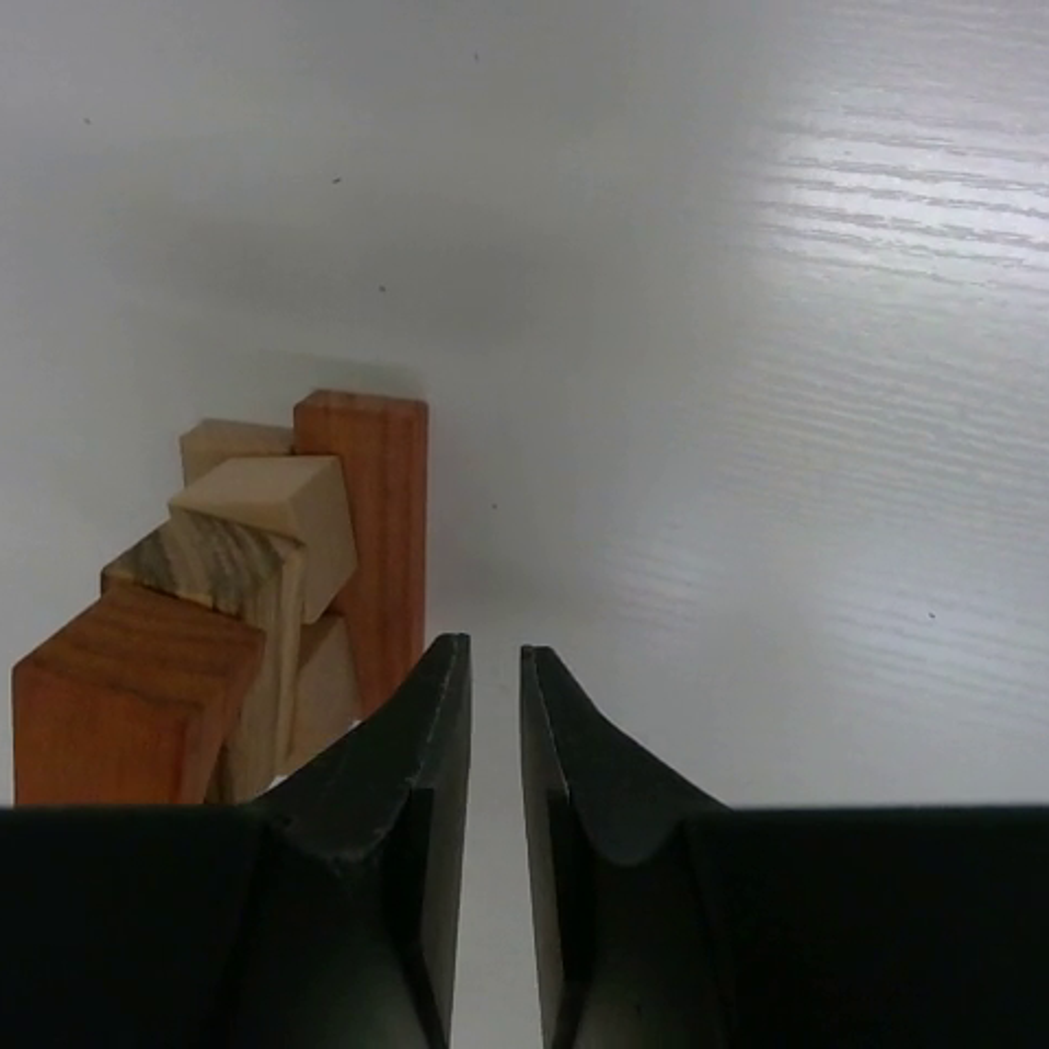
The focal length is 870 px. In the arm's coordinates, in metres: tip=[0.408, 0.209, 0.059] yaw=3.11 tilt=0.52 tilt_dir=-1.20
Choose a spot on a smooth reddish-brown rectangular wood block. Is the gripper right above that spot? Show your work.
Smooth reddish-brown rectangular wood block: at (379, 434)
Where the gripper would land: (555, 510)
Offset right in the image ≈ -0.041 m
Offset up in the image ≈ 0.021 m
Image right, in the arm's axes = (cos(yaw), sin(yaw)) = (cos(3.11), sin(3.11)) = (-1.000, 0.032)
Image up, in the arm's axes = (-sin(yaw), cos(yaw)) = (-0.032, -1.000)
Move = offset right × image right + offset up × image up = -0.041 × (-1.000, 0.032) + 0.021 × (-0.032, -1.000) = (0.040, -0.022) m
Goal = tip + move = (0.408, 0.209) + (0.040, -0.022) = (0.448, 0.187) m
Length of the move = √(0.040² + (-0.022)²) = 0.046 m
Lined up (within 0.02 m)? 0.046 ≥ 0.02, so no
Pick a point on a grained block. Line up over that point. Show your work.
Grained block: at (125, 704)
Where the gripper would land: (555, 510)
Offset right in the image ≈ -0.053 m
Offset up in the image ≈ 0.000 m
Image right, in the arm's axes = (cos(yaw), sin(yaw)) = (cos(3.11), sin(3.11)) = (-1.000, 0.032)
Image up, in the arm's axes = (-sin(yaw), cos(yaw)) = (-0.032, -1.000)
Move = offset right × image right + offset up × image up = -0.053 × (-1.000, 0.032) + 0.000 × (-0.032, -1.000) = (0.053, -0.002) m
Goal = tip + move = (0.408, 0.209) + (0.053, -0.002) = (0.461, 0.207) m
Length of the move = √(0.053² + (-0.002)²) = 0.053 m
Lined up to begin with (within 0.02 m)? 0.053 ≥ 0.02, so no
